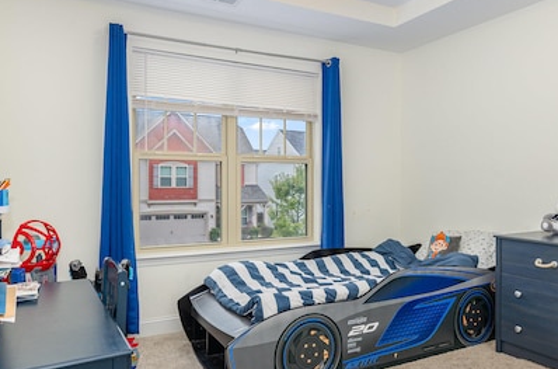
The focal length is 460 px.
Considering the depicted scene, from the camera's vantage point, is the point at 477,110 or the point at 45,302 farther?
the point at 477,110

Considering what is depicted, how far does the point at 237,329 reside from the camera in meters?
2.50

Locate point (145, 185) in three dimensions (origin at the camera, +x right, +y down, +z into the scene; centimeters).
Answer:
(-105, 1, 371)

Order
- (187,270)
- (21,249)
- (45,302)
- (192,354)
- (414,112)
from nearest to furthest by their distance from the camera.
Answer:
(45,302) < (21,249) < (192,354) < (187,270) < (414,112)

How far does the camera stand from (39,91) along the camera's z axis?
323 centimetres

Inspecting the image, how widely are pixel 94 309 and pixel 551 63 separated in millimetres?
3309

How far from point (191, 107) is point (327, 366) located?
2.20 metres

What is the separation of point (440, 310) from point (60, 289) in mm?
2220

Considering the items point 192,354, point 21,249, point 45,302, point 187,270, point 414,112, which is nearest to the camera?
point 45,302

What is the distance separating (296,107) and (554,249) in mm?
2332

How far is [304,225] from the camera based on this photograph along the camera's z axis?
170 inches

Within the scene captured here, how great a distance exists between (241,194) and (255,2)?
1.56m

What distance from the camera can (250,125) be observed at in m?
4.04

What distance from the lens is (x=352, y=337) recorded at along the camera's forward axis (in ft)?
8.69

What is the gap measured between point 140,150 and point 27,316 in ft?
6.72

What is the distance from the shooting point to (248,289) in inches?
114

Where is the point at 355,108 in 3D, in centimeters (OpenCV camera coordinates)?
(74, -72, 438)

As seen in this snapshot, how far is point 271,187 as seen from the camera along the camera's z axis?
4.19 meters

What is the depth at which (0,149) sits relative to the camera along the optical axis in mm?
3125

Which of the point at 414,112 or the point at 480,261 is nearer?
the point at 480,261

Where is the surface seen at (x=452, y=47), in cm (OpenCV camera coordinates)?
(154, -122, 402)

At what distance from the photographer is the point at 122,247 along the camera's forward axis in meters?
3.29
